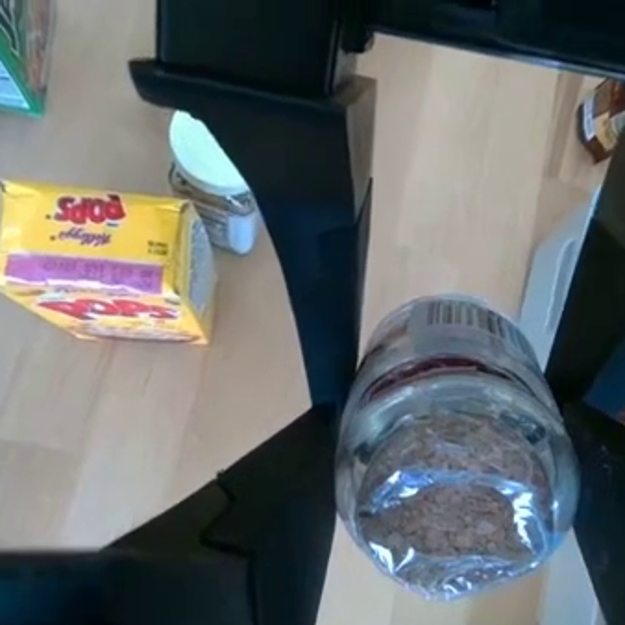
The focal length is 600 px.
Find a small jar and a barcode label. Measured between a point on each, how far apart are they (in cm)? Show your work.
Small jar: pixel (206, 178), depth ≈ 25.7 cm
Barcode label: pixel (435, 313), depth ≈ 12.4 cm
Gap across the image ≈ 10.9 cm
Depth gap = 25.7 − 12.4 = 13.3 cm
Total distance = √(gap across the image² + depth gap²) = √(10.9² + 13.3²) = 17.2 cm
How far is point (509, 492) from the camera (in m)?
0.088
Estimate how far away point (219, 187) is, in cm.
26.1
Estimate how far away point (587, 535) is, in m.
0.093
